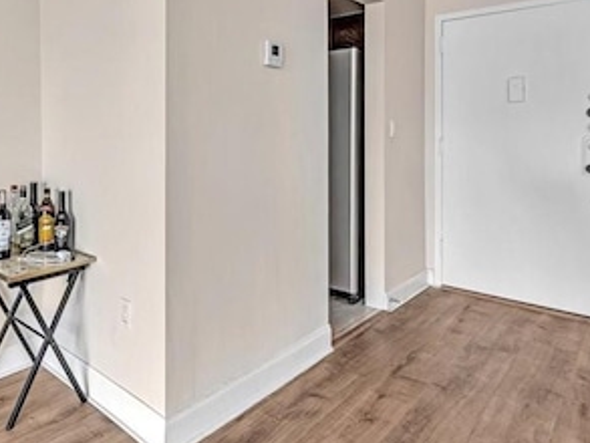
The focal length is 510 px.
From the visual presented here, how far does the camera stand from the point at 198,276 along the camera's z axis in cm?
209

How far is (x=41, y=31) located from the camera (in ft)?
7.31

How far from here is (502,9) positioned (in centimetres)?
390

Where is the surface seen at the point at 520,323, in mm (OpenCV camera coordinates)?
(1335, 595, 3838)

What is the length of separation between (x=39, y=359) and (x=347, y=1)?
303 centimetres

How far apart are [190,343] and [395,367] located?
1305 mm

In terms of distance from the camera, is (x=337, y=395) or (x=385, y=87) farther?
(x=385, y=87)

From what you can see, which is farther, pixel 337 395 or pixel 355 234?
pixel 355 234

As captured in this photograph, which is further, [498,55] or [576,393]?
[498,55]

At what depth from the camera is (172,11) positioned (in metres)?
1.77

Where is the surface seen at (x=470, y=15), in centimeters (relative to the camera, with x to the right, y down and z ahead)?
(123, -154, 401)

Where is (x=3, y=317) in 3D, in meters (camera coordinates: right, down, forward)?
(-1.44, 0.49, 2.33)

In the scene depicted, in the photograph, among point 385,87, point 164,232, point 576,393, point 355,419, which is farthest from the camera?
point 385,87

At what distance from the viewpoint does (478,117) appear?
162 inches

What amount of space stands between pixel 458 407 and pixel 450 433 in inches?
9.3

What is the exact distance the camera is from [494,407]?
8.88ft

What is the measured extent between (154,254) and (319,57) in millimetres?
1433

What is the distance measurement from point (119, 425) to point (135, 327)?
0.42m

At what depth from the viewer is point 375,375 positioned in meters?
2.88

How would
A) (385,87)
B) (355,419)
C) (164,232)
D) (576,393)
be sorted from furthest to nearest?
(385,87) → (576,393) → (355,419) → (164,232)

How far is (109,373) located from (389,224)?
7.36 ft

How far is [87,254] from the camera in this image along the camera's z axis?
7.27 feet

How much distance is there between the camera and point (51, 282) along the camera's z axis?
7.95ft
